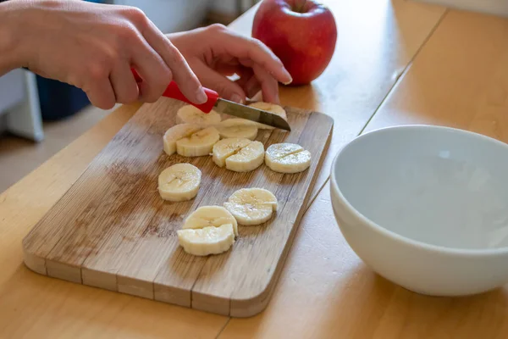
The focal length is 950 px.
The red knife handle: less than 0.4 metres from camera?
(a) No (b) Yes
(a)
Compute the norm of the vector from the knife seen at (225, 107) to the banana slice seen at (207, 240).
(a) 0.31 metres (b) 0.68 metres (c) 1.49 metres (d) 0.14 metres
(d)
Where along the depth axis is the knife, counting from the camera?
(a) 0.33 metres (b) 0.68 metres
(b)
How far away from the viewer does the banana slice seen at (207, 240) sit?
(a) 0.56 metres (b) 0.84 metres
(a)
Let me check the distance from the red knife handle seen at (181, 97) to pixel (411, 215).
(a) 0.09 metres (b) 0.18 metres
(b)
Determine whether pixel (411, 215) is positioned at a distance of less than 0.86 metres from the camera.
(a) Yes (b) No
(a)
